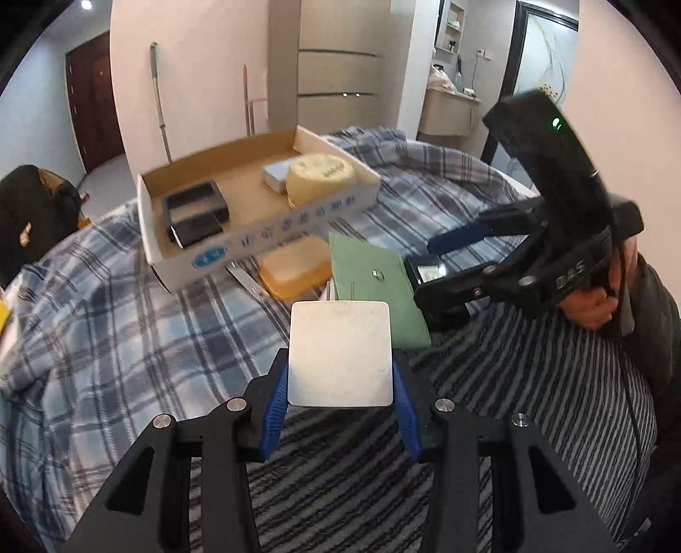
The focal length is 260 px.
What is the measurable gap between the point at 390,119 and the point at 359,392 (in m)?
1.892

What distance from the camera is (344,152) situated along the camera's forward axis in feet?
0.950

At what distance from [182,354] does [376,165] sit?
353 mm

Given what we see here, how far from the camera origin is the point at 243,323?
17.9 cm

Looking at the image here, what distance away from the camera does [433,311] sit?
0.147m

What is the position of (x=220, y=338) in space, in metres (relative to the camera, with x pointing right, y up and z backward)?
(-0.085, -0.036, -0.169)

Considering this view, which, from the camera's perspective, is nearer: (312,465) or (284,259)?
(312,465)

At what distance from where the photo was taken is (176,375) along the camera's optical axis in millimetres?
144

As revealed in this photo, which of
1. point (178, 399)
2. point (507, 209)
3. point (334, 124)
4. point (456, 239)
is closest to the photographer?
point (178, 399)

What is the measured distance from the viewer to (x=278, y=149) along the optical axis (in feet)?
1.119

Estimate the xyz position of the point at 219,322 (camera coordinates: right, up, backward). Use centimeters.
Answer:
(-8.9, -2.6, -17.7)

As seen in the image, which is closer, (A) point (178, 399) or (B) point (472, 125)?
(A) point (178, 399)

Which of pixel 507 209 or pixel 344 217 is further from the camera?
pixel 344 217

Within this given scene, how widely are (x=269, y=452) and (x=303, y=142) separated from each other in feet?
1.236

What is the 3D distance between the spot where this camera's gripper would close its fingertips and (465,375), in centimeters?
7.9

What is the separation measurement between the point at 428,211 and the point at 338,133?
305mm

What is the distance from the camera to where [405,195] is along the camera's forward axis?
1.031ft

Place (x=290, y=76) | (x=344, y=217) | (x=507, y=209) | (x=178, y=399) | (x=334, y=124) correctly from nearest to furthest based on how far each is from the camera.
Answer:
(x=178, y=399), (x=507, y=209), (x=344, y=217), (x=290, y=76), (x=334, y=124)

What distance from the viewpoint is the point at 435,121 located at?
1620 millimetres

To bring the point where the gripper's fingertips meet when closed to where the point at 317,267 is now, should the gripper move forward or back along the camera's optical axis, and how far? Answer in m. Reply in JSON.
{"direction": "forward", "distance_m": 0.067}

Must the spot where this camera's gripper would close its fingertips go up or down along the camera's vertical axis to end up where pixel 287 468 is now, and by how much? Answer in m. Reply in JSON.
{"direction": "down", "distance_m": 0.050}

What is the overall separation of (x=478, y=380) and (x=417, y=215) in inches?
7.80

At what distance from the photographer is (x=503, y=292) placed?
108 millimetres

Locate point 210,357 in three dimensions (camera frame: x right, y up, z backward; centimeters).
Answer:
(-8.8, -4.8, -15.7)

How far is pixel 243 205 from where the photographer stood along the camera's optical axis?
265mm

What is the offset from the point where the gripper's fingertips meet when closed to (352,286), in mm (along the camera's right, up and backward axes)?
(8, 35, -37)

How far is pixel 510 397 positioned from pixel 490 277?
0.259 ft
